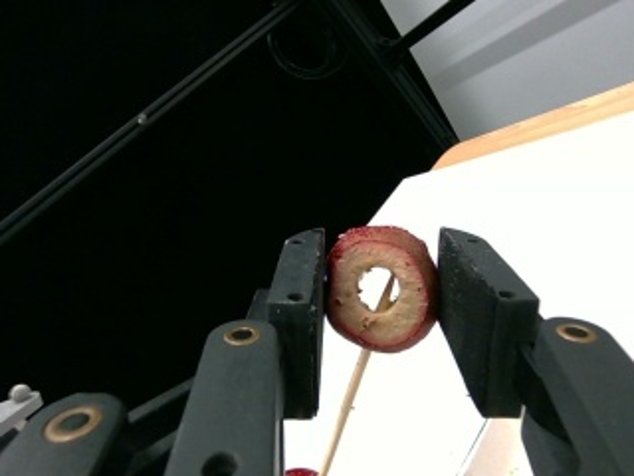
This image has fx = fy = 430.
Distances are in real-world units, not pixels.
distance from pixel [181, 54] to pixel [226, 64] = 0.13 meters
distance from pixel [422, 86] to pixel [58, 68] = 1.12 meters
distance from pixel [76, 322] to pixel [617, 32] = 1.73 meters
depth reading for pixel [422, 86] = 1.52 meters
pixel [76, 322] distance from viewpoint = 1.20 meters
